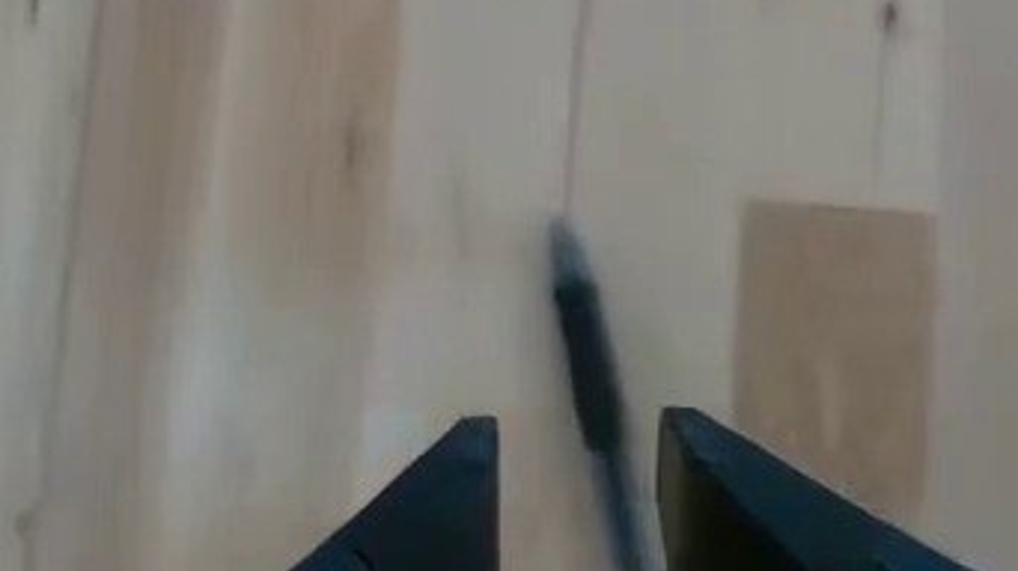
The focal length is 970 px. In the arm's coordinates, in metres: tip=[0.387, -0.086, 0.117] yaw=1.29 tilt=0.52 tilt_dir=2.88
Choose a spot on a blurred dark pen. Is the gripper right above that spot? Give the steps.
Blurred dark pen: pixel (602, 441)
Going straight down, the gripper lands at: (537, 452)
Error right in the picture ≈ 0.016 m
Error up in the picture ≈ 0.003 m
Picture right, in the arm's axes = (cos(yaw), sin(yaw)) = (cos(1.29), sin(1.29)) = (0.277, 0.961)
Picture up, in the arm's axes = (-sin(yaw), cos(yaw)) = (-0.961, 0.277)
Move = error right · picture right + error up · picture up = 0.016 · (0.277, 0.961) + 0.003 · (-0.961, 0.277) = (0.002, 0.016) m
Goal = tip + move = (0.387, -0.086) + (0.002, 0.016) = (0.389, -0.070) m
Length of the move = √(0.002² + 0.016²) = 0.016 m
Lined up (within 0.02 m)? 0.016 < 0.02, so yes
